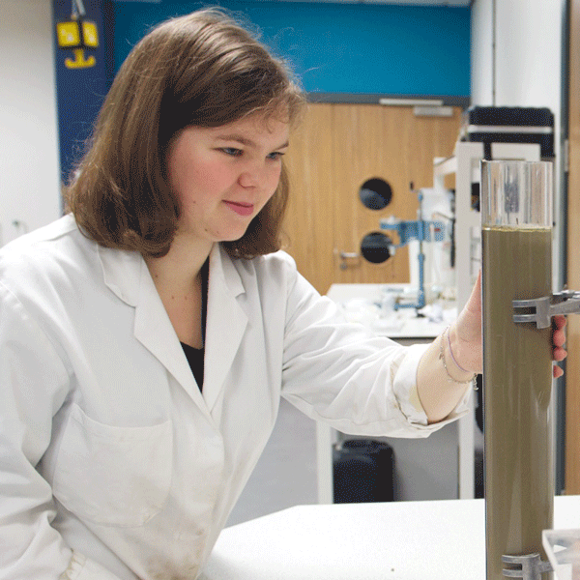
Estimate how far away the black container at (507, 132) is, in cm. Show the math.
Endpoints: (460, 139), (553, 140)
Real size ≈ 38.2 cm
Apparent size = sqrt((553 - 460)^2 + (140 - 139)^2) = 93 px
Focal length ≈ 620 px
Depth = focal length * real size / apparent size = 620 * 38.2 / 93 = 254.7 cm
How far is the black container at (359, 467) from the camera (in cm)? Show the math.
Endpoints: (363, 439), (363, 502)
Real size ≈ 24.3 cm
Apparent size = 502 - 439 = 63 px
Depth = focal length * real size / apparent size = 620 * 24.3 / 63 = 239.1 cm
